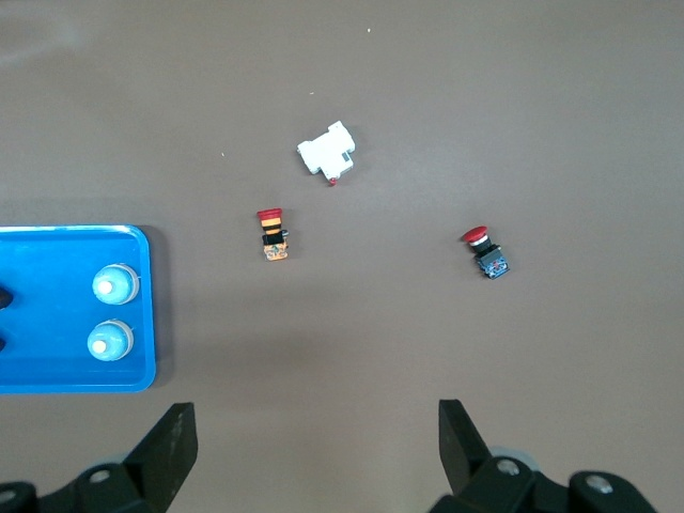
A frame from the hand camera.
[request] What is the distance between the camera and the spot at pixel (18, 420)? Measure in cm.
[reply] It's roughly 68.3 centimetres from the lens.
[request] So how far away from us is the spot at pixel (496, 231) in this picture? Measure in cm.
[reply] 64.6 centimetres or so.
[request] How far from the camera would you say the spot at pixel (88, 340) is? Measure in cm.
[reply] It's 63.3 centimetres away.
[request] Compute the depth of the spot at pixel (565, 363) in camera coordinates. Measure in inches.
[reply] That's 26.1 inches.
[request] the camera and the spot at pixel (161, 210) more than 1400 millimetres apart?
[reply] no
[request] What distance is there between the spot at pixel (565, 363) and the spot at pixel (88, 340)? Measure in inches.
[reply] Roughly 29.7 inches.
